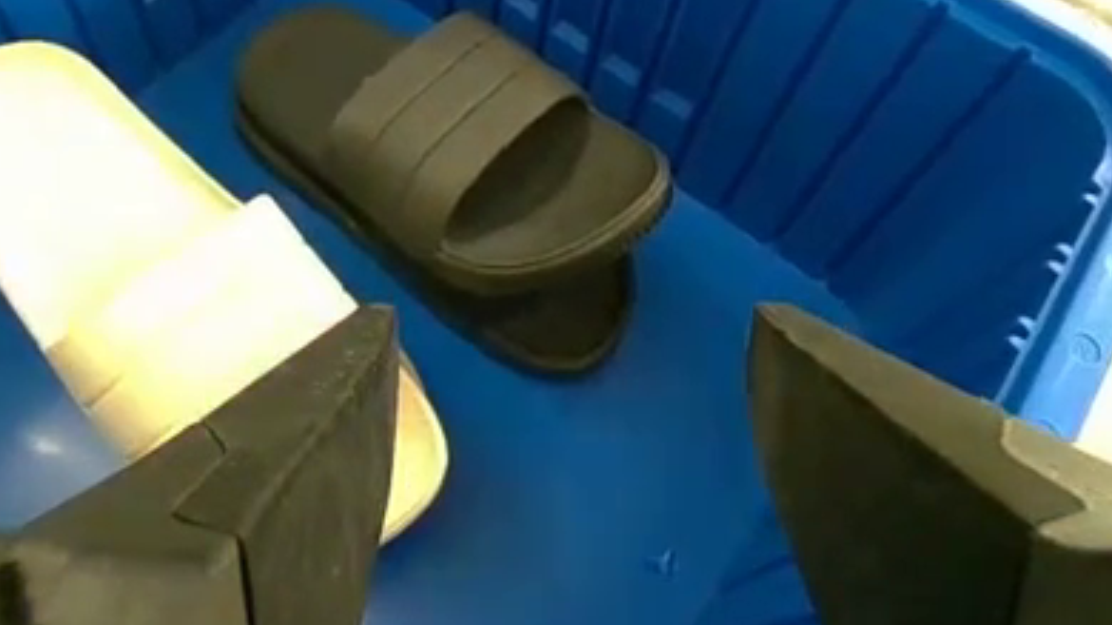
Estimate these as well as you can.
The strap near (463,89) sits 36.1 centimetres from the camera.
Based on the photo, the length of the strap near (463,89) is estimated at 9.1 centimetres.
